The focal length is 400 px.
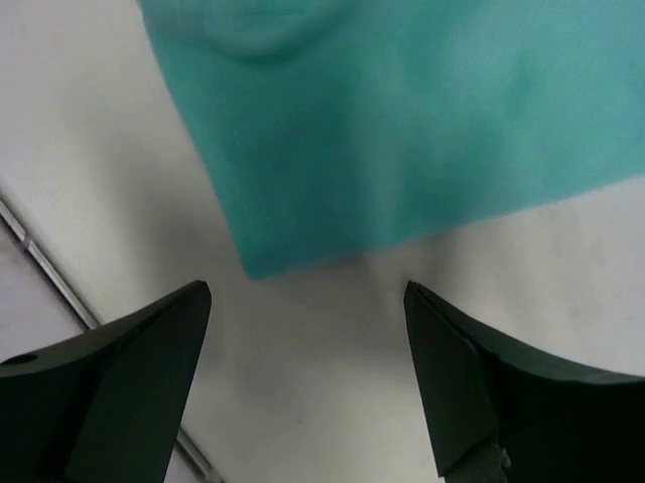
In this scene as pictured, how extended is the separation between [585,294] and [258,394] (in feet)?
0.473

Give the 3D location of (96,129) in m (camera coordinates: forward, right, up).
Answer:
(0.143, -0.083, 0.043)

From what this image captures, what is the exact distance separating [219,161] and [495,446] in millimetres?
117

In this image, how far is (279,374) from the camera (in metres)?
0.180

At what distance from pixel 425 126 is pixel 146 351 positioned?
101 mm

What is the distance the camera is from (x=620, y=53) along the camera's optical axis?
4.15 inches

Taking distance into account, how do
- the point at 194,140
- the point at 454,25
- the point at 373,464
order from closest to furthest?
the point at 454,25 < the point at 194,140 < the point at 373,464

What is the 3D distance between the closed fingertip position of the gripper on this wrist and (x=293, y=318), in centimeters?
2.1

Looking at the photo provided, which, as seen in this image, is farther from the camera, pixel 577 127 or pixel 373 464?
pixel 373 464

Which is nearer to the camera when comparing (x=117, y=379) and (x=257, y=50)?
(x=117, y=379)

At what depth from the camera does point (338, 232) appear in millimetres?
143

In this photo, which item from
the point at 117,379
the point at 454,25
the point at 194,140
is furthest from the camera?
the point at 194,140

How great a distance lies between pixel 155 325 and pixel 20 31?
4.51 inches

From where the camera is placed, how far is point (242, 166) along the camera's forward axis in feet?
0.456

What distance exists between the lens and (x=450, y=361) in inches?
3.83

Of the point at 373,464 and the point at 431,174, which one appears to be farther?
the point at 373,464

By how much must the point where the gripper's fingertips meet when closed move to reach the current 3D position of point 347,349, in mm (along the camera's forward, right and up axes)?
(17, 17, -27)

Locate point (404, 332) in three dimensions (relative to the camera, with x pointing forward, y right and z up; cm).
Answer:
(15.8, 3.3, -3.4)

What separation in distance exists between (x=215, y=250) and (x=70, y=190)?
63 millimetres

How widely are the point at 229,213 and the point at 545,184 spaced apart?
0.109 meters

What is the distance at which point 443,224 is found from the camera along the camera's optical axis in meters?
0.134

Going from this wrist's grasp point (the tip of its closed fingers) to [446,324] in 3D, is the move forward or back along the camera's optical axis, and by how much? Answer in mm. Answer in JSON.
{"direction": "back", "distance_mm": 48}

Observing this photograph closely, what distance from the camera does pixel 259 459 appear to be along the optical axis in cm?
21.1

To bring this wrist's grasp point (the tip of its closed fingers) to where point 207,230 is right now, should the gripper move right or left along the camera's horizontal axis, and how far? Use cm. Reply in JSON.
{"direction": "left", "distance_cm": 3.9}

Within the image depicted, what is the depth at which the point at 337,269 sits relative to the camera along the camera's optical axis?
5.92 inches

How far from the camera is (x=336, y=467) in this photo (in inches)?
7.97

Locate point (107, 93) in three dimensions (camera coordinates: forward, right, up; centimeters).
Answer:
(13.6, -7.5, 5.4)
